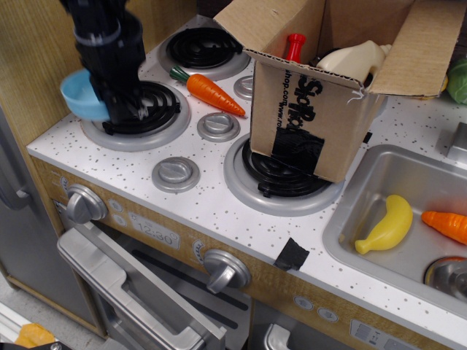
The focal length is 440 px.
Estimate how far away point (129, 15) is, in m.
0.394
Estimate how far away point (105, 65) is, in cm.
39.5
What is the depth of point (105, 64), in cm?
39.4
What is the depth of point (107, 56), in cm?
39.0
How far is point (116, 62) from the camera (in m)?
0.402
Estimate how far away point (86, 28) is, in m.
0.369
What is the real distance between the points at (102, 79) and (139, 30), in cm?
5.7
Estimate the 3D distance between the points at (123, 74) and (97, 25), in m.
0.057
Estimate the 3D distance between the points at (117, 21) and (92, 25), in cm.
2.8
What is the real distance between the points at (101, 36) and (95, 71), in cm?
4.8
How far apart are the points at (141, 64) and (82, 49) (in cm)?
6.1
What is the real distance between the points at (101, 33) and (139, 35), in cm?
4.0
